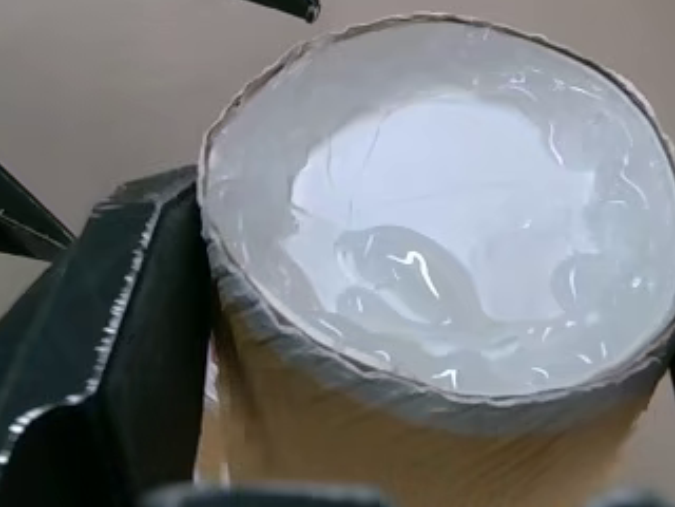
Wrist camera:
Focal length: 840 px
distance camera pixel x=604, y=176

9.5 centimeters

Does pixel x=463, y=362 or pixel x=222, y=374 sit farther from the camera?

pixel x=222, y=374

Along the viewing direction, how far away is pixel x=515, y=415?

7.9 centimeters

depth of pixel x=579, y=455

8.7 centimeters

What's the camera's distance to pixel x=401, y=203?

9.3 centimeters

